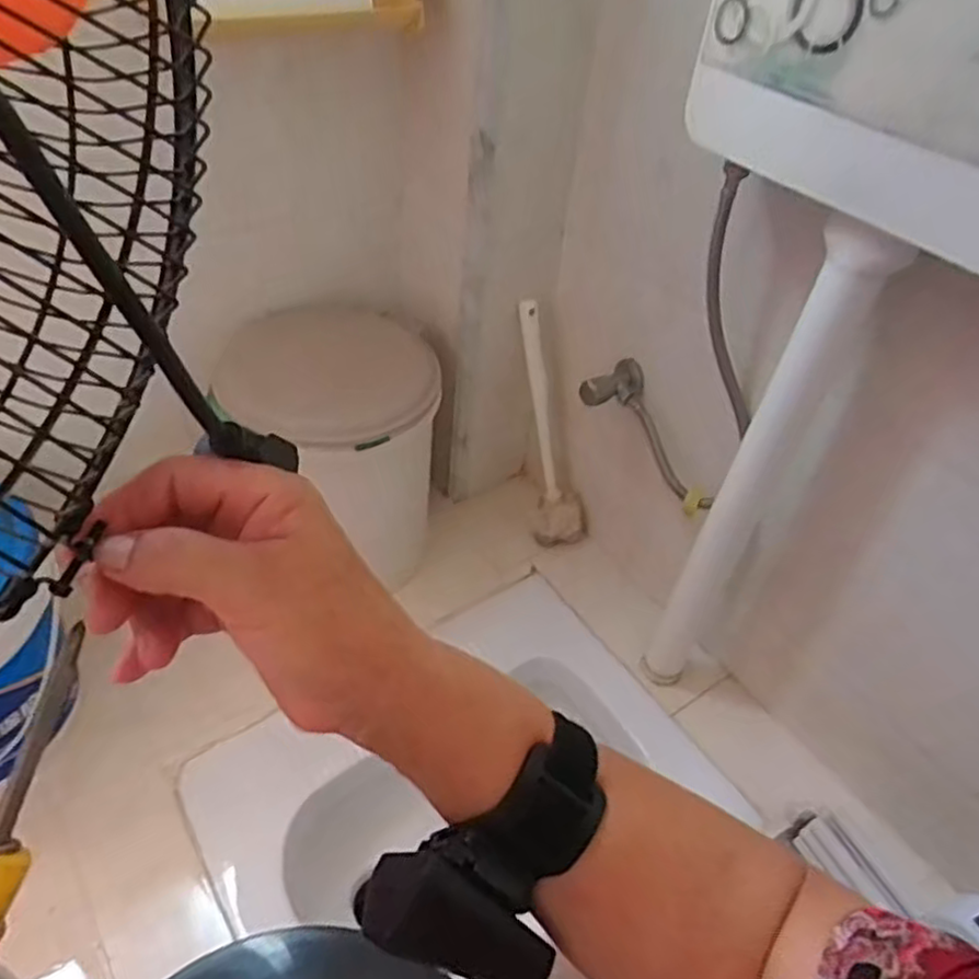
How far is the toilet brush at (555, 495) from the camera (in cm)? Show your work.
Opposite edges: (535, 299), (552, 547)
Physical size across the view ≈ 35.6 cm
Size in the image = √((552 - 535)² + (547 - 299)²) = 249 px
Focal length ≈ 740 px
Distance = focal length · physical size / size in the image = 740 · 35.6 / 249 = 105.8 cm
